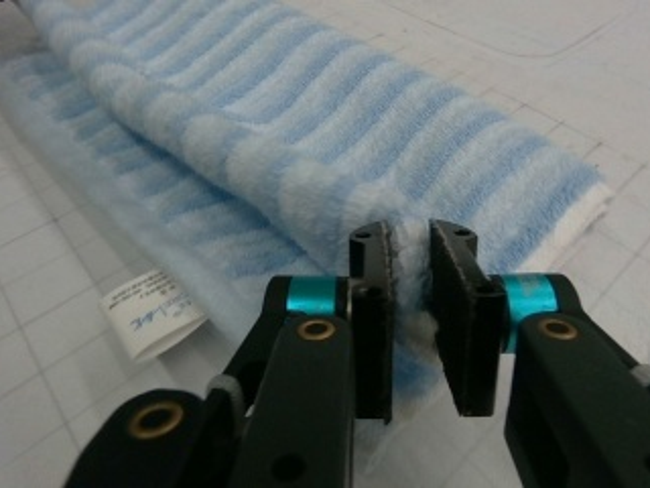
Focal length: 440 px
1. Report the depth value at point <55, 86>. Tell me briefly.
Point <55, 86> is at a depth of 8.7 in.
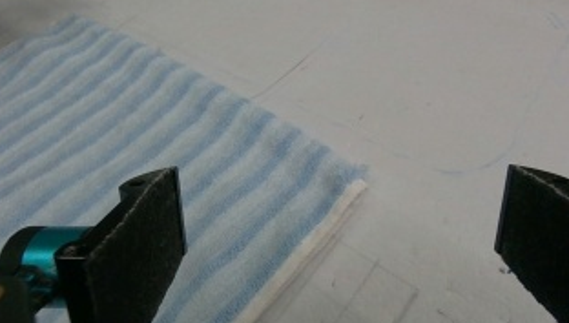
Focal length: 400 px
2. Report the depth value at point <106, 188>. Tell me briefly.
Point <106, 188> is at a depth of 8.2 in.
